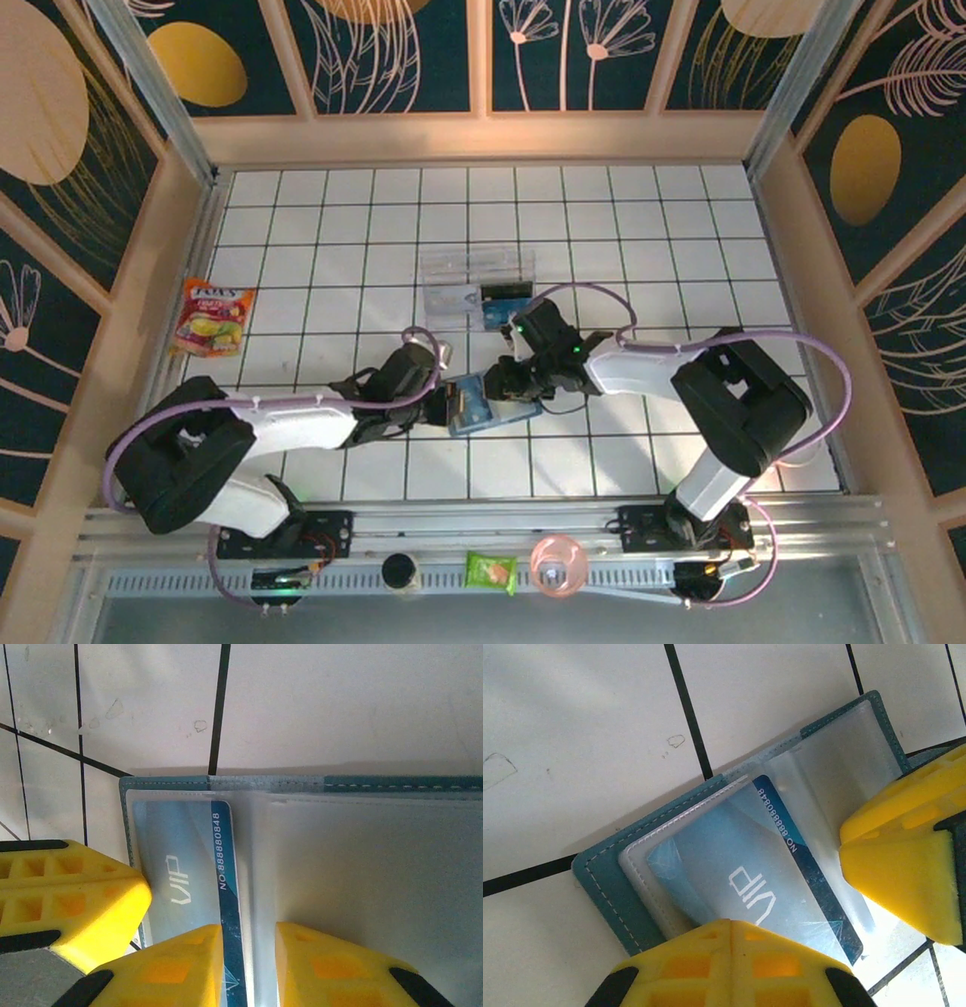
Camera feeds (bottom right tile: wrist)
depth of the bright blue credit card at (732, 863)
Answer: 4.0 inches
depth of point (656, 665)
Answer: 4.1 inches
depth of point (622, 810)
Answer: 3.8 inches
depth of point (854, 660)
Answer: 6.1 inches
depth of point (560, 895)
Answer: 3.4 inches
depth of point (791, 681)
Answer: 5.2 inches
